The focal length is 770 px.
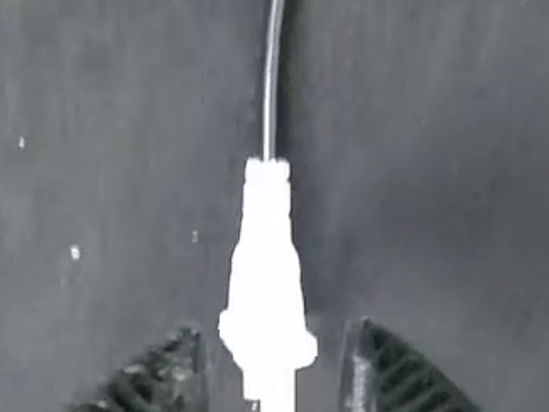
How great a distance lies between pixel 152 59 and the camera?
14.4 cm

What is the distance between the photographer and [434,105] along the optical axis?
0.15 metres

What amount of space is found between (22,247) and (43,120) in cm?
2.8

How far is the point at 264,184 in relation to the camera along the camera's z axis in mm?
145

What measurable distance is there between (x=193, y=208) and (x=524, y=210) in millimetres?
66

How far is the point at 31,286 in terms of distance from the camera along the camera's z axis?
0.532ft

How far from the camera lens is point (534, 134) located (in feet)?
0.49

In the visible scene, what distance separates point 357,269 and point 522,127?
4.2 centimetres

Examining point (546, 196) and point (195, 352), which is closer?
point (195, 352)

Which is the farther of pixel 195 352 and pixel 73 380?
pixel 73 380

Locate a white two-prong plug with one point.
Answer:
[269, 303]

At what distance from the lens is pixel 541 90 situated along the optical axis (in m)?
0.14

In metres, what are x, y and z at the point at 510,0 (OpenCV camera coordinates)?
(0.042, -0.036, 0.139)

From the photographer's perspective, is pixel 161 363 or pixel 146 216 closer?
pixel 161 363

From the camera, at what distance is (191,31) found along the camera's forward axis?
5.60 inches

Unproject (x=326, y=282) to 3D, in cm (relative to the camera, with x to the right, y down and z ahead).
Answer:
(1.1, 1.6, 16.0)

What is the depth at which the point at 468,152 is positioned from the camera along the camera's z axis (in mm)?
150

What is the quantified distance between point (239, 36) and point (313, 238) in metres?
0.04
